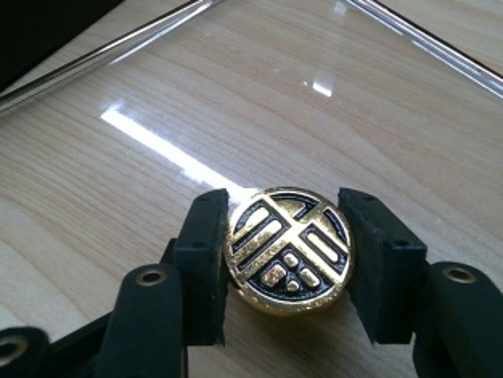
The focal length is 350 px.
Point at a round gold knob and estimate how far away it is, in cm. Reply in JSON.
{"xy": [288, 248], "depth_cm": 8.1}
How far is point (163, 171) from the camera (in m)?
0.13
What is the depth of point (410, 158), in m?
0.13
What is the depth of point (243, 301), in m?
0.10
